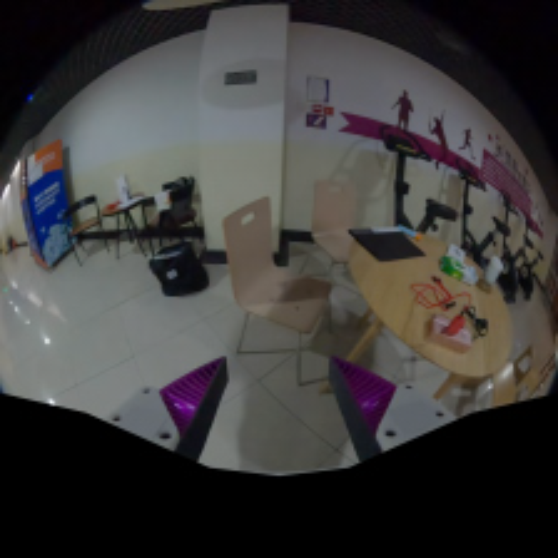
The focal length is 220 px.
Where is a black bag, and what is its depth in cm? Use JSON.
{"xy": [178, 270], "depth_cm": 151.8}
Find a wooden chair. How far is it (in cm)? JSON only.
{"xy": [267, 257], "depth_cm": 123.0}
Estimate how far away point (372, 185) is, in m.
2.05
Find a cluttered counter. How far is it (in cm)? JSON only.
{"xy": [399, 280], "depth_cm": 68.0}
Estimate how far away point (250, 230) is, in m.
1.01
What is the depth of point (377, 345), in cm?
138.4
